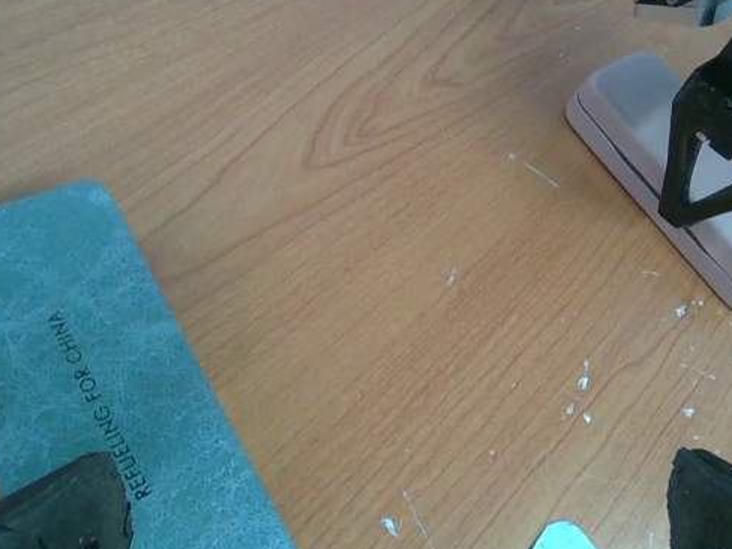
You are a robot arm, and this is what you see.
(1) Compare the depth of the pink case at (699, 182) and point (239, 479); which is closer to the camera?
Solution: Point (239, 479).
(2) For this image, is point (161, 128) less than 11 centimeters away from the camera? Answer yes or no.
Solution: No.
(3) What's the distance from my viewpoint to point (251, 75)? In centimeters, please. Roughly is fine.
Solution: 30 centimeters.
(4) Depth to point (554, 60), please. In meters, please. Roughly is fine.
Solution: 0.37 meters.
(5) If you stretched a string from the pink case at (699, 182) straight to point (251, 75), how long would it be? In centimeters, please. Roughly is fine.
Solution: 24 centimeters.
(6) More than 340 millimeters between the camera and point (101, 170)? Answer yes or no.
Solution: No.
